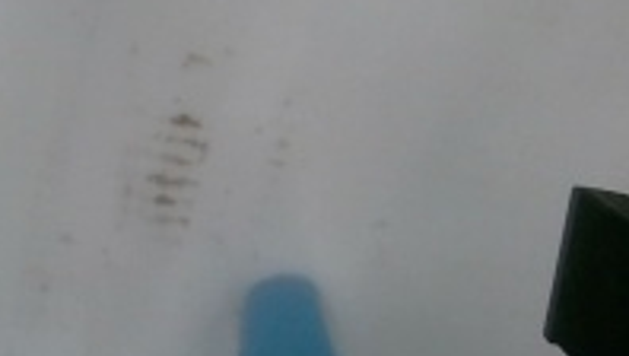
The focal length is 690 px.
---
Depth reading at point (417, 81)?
38.0 cm

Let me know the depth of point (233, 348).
38.5 cm

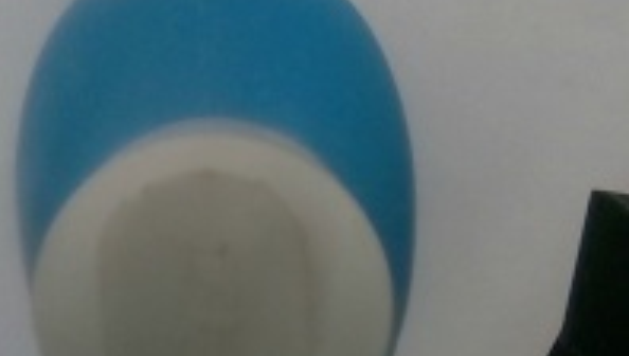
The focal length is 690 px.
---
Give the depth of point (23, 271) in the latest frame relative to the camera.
24.6 cm

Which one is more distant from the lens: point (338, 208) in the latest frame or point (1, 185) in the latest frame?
Point (1, 185) in the latest frame

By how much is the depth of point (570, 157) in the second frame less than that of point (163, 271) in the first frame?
11.3 cm

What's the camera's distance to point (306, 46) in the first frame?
37.3 cm

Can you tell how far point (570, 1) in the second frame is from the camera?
25.2 cm

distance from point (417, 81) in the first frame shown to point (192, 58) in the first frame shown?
12.0 cm

